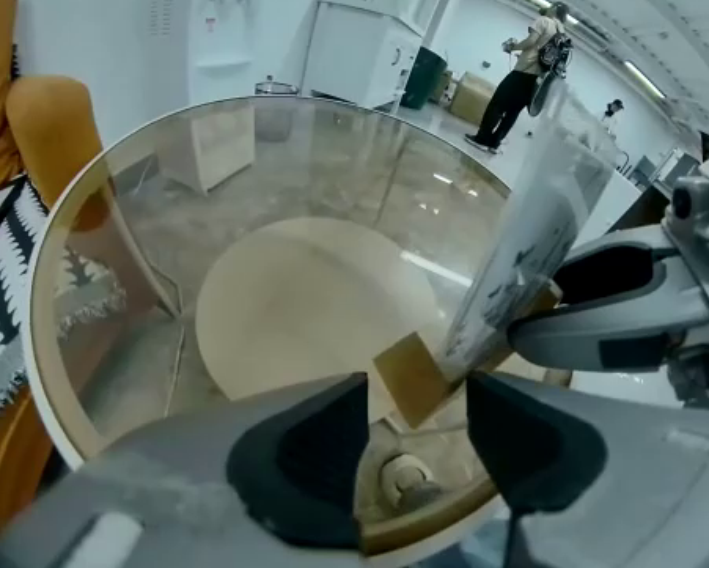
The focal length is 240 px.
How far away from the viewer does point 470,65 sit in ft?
9.274

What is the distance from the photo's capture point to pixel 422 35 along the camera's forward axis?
1.156 m

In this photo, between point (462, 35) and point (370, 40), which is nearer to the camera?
point (370, 40)

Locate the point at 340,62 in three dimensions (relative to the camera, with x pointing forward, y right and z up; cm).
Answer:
(103.0, -15.2, 124.4)

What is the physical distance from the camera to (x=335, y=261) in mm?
474

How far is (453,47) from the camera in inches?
106.12

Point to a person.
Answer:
(513,81)

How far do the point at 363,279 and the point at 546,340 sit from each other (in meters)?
0.380

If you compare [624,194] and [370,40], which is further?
[624,194]

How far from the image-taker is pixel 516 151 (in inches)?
82.30

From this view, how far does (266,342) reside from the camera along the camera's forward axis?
1.212 feet

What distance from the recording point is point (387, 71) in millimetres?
1140

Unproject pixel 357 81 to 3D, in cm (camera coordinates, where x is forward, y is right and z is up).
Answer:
(108.3, -4.1, 115.1)

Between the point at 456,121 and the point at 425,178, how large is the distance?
258.1 cm

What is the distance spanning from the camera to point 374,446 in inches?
18.01

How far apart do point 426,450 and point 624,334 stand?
0.527m

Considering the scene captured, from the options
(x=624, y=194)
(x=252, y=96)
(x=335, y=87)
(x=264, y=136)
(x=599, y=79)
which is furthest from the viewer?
(x=599, y=79)

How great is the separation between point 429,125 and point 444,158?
1914 mm
